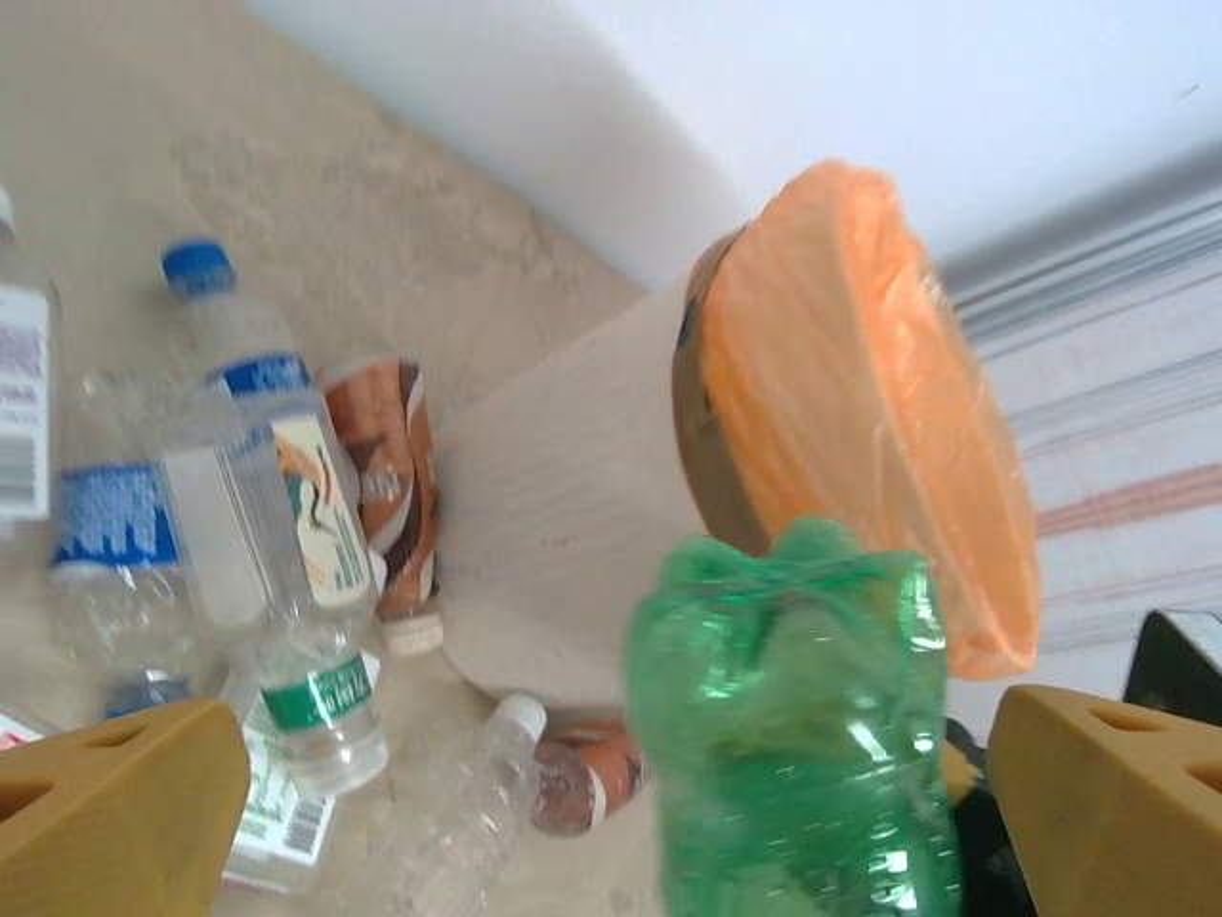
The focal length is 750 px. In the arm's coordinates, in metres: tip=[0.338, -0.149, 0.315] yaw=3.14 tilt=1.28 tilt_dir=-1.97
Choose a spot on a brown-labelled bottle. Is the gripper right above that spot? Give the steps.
Brown-labelled bottle: pixel (384, 478)
Spot straight below the gripper: left of the picture
Error right in the picture ≈ 0.111 m
Error up in the picture ≈ 0.195 m
Picture right, in the arm's axes = (cos(yaw), sin(yaw)) = (cos(3.14), sin(3.14)) = (-1.000, 0.002)
Picture up, in the arm's axes = (-sin(yaw), cos(yaw)) = (-0.002, -1.000)
Move = error right × picture right + error up × picture up = 0.111 × (-1.000, 0.002) + 0.195 × (-0.002, -1.000) = (-0.111, -0.195) m
New position = tip + move = (0.338, -0.149) + (-0.111, -0.195) = (0.227, -0.344) m
Length of the move = √((-0.111)² + (-0.195)²) = 0.224 m
Lined up (within 0.02 m)? 0.224 ≥ 0.02, so no
